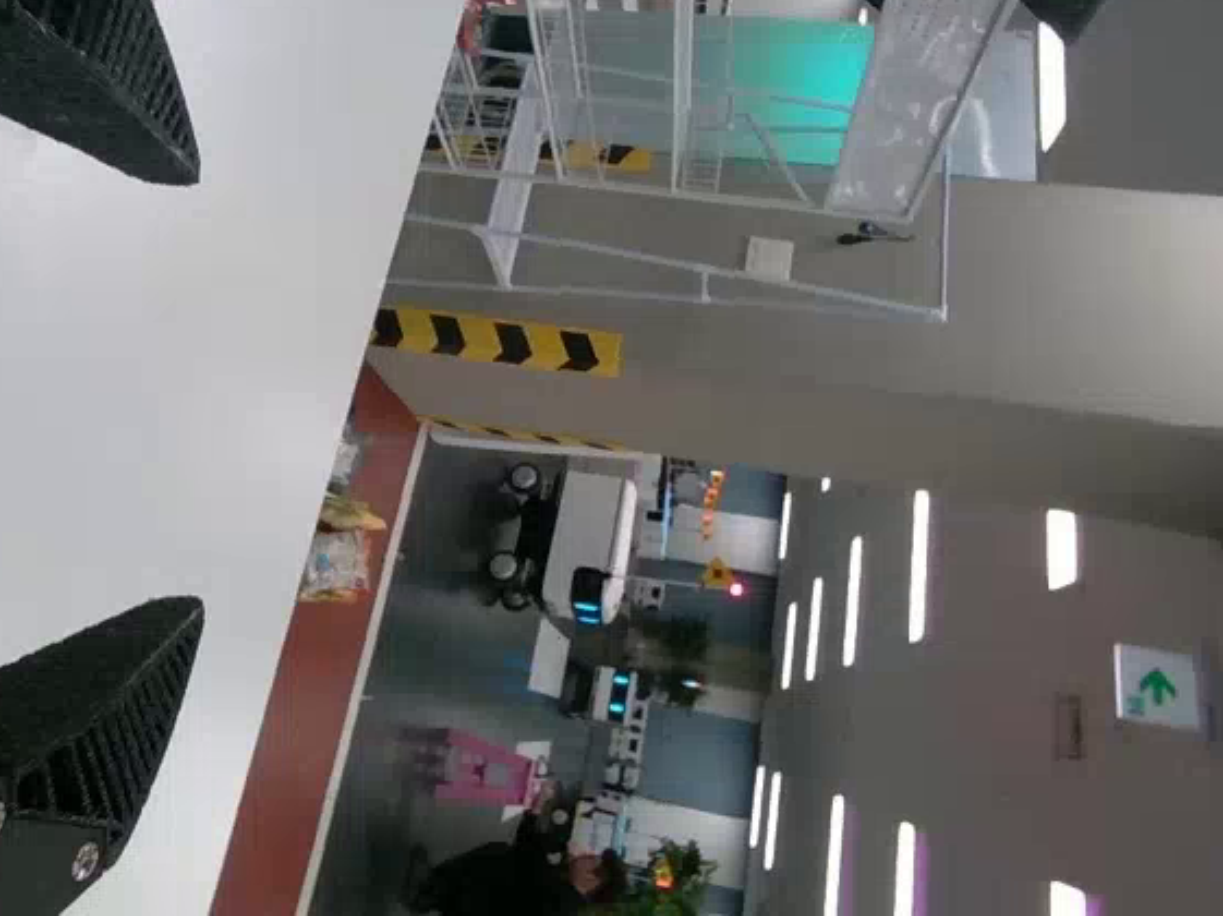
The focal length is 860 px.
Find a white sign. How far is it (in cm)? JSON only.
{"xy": [1158, 681], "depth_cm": 266.6}
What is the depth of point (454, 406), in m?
2.928
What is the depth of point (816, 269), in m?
2.334
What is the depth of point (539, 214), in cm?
254.9
